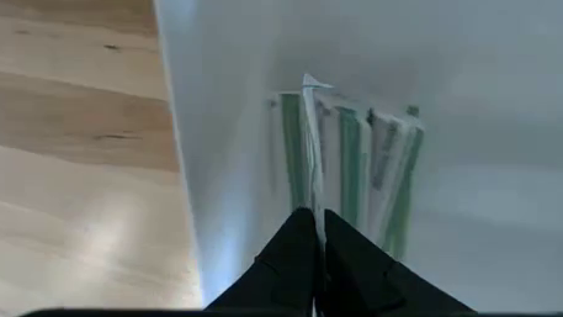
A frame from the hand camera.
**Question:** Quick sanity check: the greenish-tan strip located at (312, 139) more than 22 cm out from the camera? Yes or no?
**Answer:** no

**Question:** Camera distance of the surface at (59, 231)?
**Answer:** about 25.6 cm

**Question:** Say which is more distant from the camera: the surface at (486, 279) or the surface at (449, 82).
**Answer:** the surface at (486, 279)

